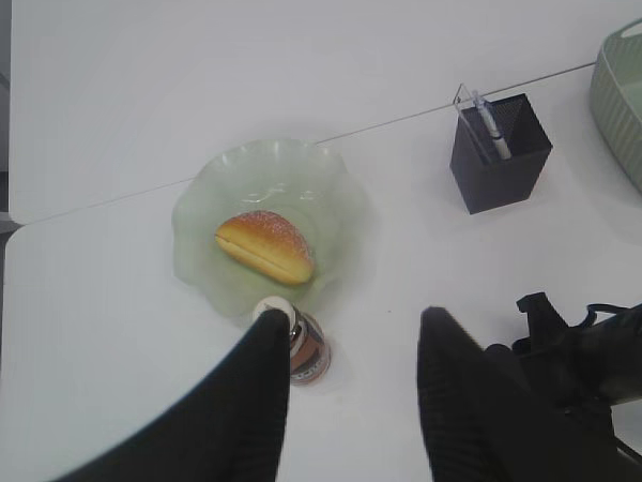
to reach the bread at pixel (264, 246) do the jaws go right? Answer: no
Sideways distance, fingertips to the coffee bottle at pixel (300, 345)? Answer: left 4.0 centimetres
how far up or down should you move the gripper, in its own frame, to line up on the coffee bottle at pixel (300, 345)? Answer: down 19.4 centimetres
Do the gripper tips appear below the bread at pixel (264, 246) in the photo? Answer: yes
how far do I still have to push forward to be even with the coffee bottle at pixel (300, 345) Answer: 27.0 centimetres
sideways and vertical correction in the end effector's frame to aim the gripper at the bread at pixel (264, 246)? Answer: left 8.7 centimetres; down 16.2 centimetres
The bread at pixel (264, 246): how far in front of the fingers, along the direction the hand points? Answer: 39.5 centimetres
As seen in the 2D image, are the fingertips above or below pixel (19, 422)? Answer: above
